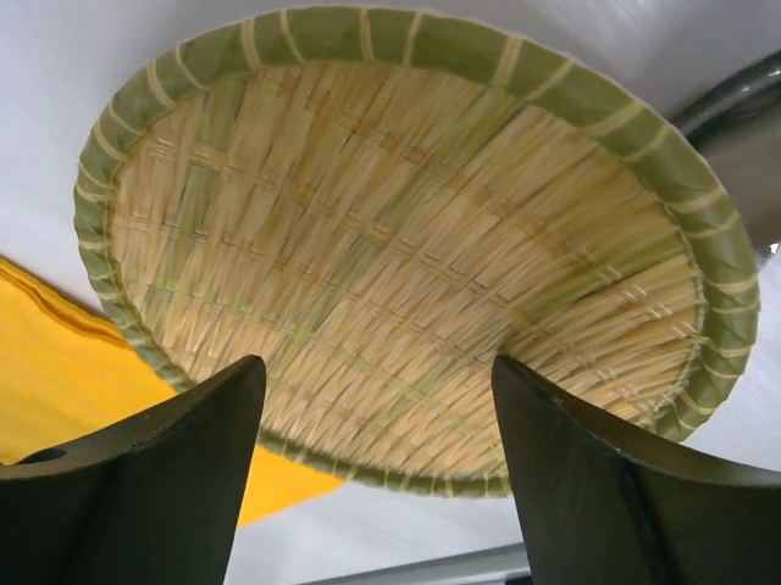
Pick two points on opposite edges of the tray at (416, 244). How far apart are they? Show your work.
True size ≈ 16.9 cm
Opposite edges: (74, 188), (758, 316)
Apparent size = √((758 − 74)² + (316 − 188)²) = 696 px
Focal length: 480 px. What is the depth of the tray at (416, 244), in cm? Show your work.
Depth = focal length × true size ÷ apparent size = 480 × 16.9 ÷ 696 = 11.7 cm
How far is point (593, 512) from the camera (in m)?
0.079
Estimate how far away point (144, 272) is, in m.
0.142
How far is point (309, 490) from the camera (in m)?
0.269
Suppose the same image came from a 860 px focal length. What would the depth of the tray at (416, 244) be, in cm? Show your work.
Depth = focal length × true size ÷ apparent size = 860 × 16.9 ÷ 696 = 20.9 cm
